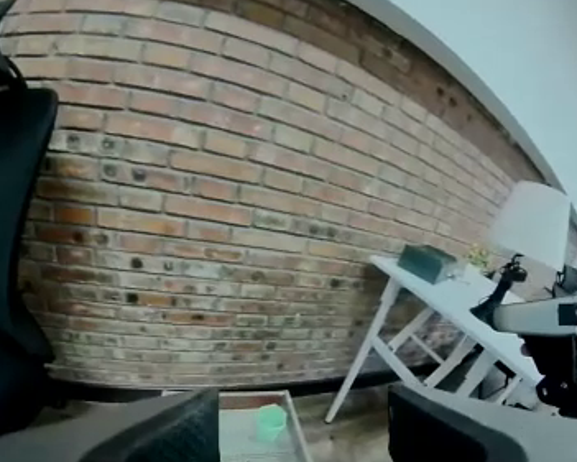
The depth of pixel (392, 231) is 0.880 m.
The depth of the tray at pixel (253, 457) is 0.437 m.
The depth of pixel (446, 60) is 0.630 m.
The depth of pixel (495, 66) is 0.621 m.
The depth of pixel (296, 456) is 0.452 m.
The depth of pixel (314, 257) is 0.817 m.
